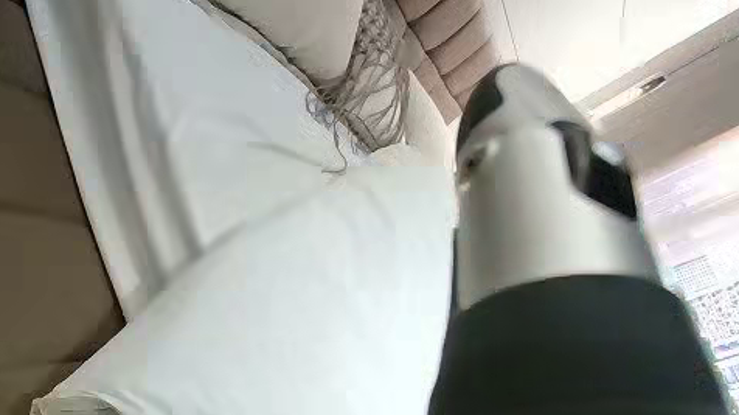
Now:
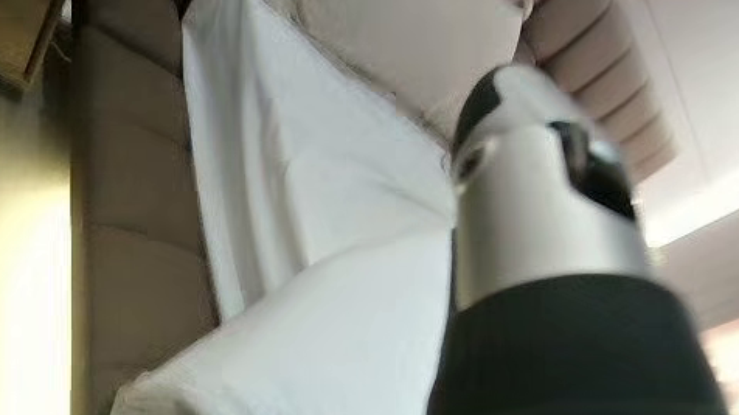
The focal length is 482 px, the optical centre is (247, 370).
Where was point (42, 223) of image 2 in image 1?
out of view
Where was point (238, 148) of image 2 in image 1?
[109, 105]
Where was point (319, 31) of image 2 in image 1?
out of view
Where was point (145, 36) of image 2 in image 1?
out of view
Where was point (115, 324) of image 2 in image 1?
[8, 318]
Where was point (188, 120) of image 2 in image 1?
[43, 63]
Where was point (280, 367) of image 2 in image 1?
[195, 363]
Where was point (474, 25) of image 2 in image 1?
out of view
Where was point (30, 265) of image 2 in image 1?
out of view
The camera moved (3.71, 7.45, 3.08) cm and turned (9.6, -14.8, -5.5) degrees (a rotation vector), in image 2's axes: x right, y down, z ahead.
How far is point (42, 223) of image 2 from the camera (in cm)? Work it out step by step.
Same point in image 1: out of view, so can't triangulate
Depth by eye ≈ 81.2 cm
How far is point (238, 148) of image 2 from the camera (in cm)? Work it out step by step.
Same point in image 1: (109, 105)
Lens distortion: small
With the camera's turn undone = (109, 105) rotated by (-9.6, 14.8, 5.5) degrees = (262, 204)
Shift in y = 204 - 148 = 56 px
Pixels from centre = 204 - 370 = -166 px
Depth = (focal length · move down - pixels from centre · move ahead) / shift = (482 · 7.45 - (-166) · 3.08) / 56 = (3590.9 - (-511.28)) / 56 = 4102.18 / 56 = 73.3 cm
